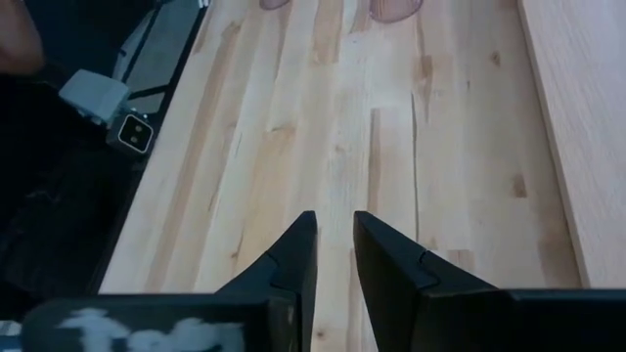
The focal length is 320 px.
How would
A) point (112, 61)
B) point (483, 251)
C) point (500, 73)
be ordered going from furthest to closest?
point (112, 61) → point (500, 73) → point (483, 251)

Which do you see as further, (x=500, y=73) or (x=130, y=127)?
(x=130, y=127)

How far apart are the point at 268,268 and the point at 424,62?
0.344 metres

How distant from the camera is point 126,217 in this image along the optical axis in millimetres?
414

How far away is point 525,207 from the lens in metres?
0.248

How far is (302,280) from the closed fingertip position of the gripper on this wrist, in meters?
0.048

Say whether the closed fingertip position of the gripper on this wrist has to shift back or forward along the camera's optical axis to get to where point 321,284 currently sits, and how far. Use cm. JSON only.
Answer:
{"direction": "forward", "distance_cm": 17.2}

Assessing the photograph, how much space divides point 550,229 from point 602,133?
0.074 metres

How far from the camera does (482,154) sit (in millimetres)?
280

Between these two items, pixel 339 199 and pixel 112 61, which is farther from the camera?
pixel 112 61

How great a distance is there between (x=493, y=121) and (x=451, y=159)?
0.173ft

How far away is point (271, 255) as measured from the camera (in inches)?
2.89

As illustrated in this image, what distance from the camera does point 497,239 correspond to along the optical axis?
0.805 feet

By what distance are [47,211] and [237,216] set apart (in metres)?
0.551

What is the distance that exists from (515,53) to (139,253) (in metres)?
0.464

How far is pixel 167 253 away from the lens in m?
0.361

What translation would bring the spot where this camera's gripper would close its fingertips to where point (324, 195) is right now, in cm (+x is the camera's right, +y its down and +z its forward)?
(0.0, 0.0, 21.1)

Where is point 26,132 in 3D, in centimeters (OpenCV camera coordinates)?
(-63.4, -9.7, 70.0)

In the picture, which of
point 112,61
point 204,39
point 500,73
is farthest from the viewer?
point 112,61

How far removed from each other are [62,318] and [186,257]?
0.343 m

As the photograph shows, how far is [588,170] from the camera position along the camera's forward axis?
20.0cm

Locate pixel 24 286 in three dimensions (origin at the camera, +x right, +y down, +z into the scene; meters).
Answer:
(-0.545, 0.207, 0.598)

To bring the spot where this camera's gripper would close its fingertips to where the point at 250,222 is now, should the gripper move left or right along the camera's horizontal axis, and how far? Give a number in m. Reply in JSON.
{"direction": "left", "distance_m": 0.076}

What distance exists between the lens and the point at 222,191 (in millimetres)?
373

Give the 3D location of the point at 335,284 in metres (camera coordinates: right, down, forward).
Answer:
(0.019, 0.093, 0.277)

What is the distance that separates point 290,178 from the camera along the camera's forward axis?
1.133 ft

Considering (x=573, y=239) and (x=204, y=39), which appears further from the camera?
(x=204, y=39)
